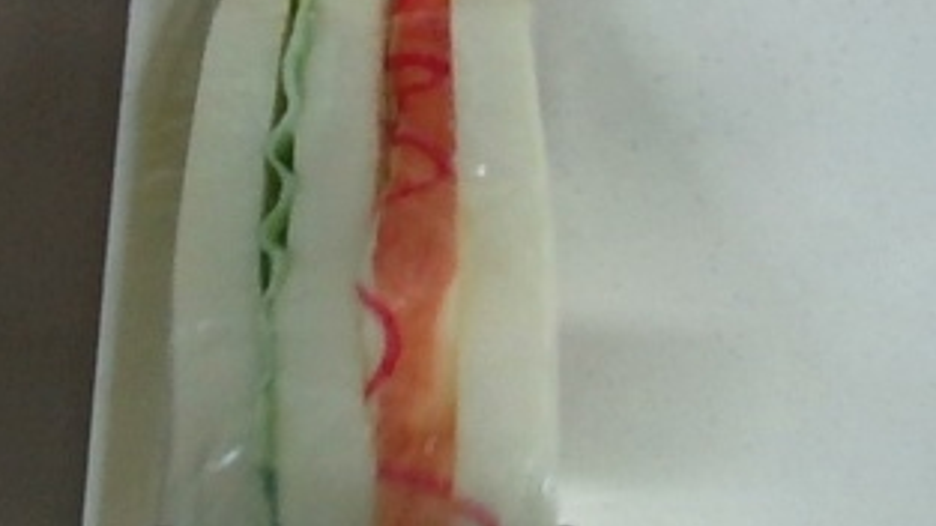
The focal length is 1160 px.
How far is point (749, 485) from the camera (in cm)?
21.4
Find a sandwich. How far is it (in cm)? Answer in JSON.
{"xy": [369, 357], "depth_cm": 12.6}
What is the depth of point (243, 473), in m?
0.124
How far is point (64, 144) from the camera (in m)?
0.196
